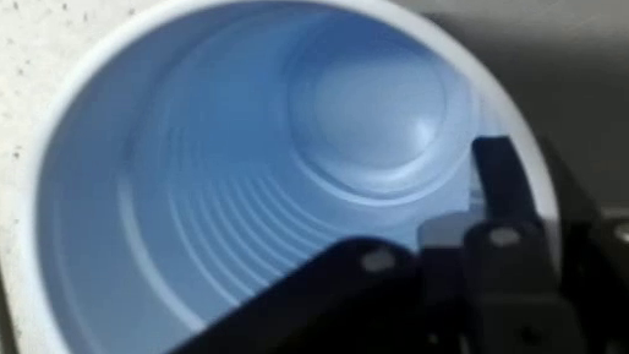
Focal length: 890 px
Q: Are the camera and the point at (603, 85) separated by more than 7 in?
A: Yes
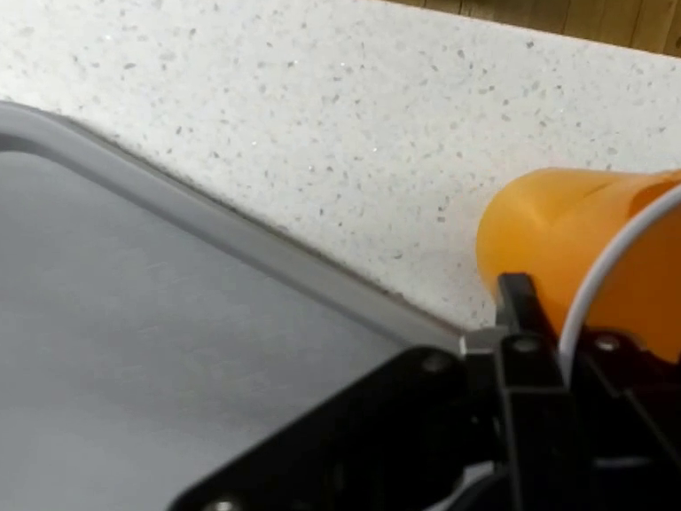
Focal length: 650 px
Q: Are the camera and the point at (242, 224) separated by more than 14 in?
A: No
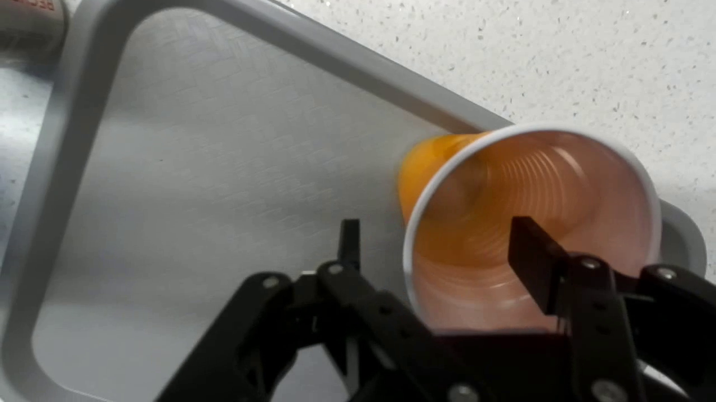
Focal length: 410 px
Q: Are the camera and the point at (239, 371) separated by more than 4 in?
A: No
